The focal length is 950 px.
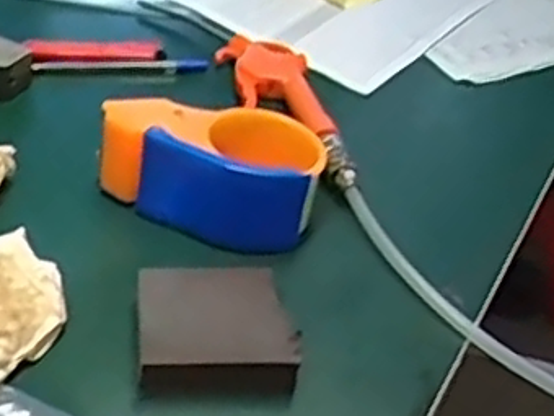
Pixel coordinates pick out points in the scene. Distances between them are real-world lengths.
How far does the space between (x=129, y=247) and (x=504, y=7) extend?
490 mm

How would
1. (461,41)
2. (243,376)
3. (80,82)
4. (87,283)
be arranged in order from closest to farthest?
(243,376) → (87,283) → (80,82) → (461,41)

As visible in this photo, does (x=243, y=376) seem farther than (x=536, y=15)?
No

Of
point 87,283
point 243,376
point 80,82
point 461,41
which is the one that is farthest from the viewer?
point 461,41

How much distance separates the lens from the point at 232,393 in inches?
19.46

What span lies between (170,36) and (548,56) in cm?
34.0

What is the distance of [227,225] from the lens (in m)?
0.589

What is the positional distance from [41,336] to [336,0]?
1.692 feet

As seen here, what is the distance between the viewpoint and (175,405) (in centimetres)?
49.7

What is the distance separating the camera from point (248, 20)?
0.952 m

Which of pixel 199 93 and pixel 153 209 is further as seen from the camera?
pixel 199 93

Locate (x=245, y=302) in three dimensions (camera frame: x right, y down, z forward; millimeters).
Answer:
(-18, 52, 525)

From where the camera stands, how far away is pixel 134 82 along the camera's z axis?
2.475 feet

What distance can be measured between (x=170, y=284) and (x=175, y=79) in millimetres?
283

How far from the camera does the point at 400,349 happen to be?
1.789ft

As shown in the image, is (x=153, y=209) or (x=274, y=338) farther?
(x=153, y=209)

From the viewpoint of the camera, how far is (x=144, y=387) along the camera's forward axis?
48.7cm

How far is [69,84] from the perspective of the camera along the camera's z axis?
2.390ft

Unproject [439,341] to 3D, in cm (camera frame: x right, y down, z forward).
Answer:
(9.3, 7.7, 55.5)

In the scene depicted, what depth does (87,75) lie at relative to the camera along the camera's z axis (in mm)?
740

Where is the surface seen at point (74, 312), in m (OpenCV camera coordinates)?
(-0.113, 0.058, 0.524)

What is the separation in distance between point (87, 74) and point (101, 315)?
0.276 m

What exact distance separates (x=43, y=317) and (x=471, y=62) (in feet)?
1.604
